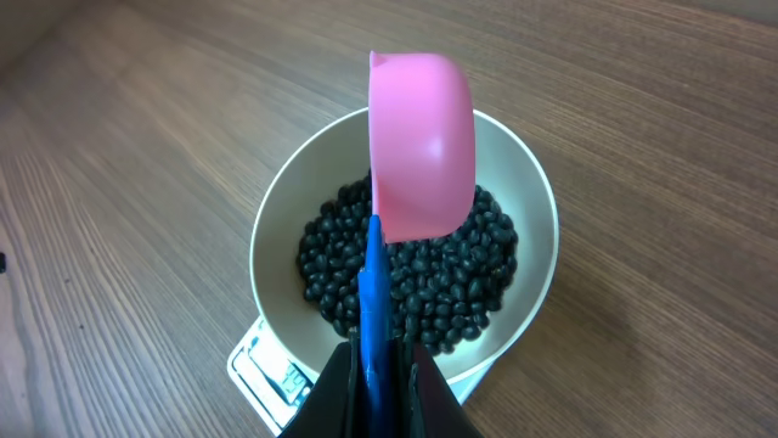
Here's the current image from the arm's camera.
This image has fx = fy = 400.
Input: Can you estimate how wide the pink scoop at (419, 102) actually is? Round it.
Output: 3 cm.
